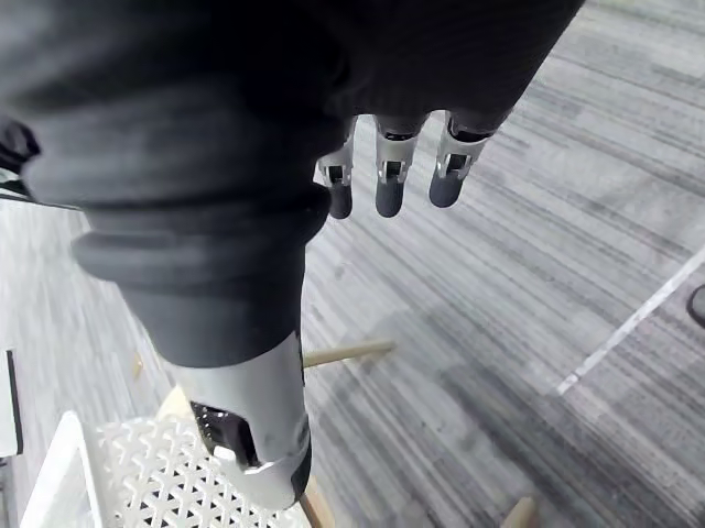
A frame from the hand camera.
The distance between the lens and the point at [180, 270] is 2.0 inches.
Looking at the point at [533, 503] and the point at [339, 323], what sits nearer the lens is the point at [533, 503].
Between the point at [437, 227] and the point at [397, 174], the one closer to the camera is the point at [397, 174].
